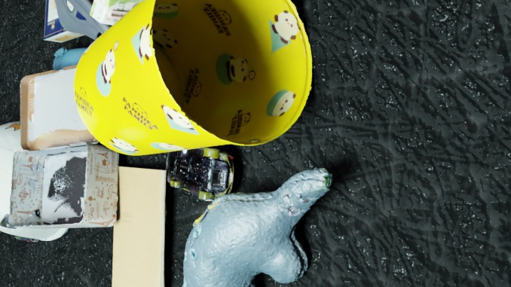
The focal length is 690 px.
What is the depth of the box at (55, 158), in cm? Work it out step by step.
Opposite edges: (65, 68), (65, 229)
True span ≈ 26.4 cm
Apparent span = 229 - 68 = 161 px
Distance from the camera = focal length · true span / apparent span = 690 · 26.4 / 161 = 113.1 cm
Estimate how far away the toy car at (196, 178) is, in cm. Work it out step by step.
Opposite edges: (166, 174), (234, 174)
True span ≈ 9.5 cm
Apparent span = 234 - 166 = 68 px
Distance from the camera = focal length · true span / apparent span = 690 · 9.5 / 68 = 96.4 cm
